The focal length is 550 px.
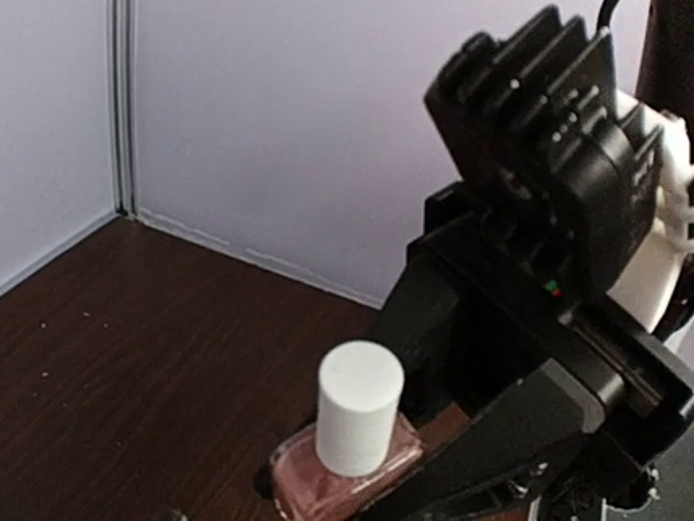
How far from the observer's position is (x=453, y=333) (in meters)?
0.152

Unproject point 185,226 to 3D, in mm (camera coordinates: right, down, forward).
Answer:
(-259, -55, 852)

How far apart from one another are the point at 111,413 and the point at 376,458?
0.500m

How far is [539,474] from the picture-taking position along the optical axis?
12.7 centimetres

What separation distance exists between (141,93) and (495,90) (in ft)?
2.720

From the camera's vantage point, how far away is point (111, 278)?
71.3 cm

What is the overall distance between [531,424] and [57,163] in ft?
2.572

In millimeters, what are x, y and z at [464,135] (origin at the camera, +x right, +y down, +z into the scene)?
(20, -21, 88)

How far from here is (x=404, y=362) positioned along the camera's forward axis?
0.139m

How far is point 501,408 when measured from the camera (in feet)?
0.404

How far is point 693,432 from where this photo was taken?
61.4 cm

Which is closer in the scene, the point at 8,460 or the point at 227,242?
the point at 8,460

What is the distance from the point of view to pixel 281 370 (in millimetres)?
623

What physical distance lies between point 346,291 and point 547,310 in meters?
0.653

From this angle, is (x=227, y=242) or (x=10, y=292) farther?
(x=227, y=242)

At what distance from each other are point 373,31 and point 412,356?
572 mm

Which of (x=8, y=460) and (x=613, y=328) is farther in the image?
(x=8, y=460)

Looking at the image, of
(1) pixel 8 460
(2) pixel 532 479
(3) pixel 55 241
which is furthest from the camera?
(3) pixel 55 241

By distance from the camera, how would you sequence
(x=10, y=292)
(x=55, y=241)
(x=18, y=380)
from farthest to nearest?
(x=55, y=241), (x=10, y=292), (x=18, y=380)

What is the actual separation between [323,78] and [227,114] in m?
0.163

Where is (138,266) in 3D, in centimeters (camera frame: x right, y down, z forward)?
(-29.9, 1.0, 74.5)

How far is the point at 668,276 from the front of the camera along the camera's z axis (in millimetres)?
116

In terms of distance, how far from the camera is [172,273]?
0.744 metres
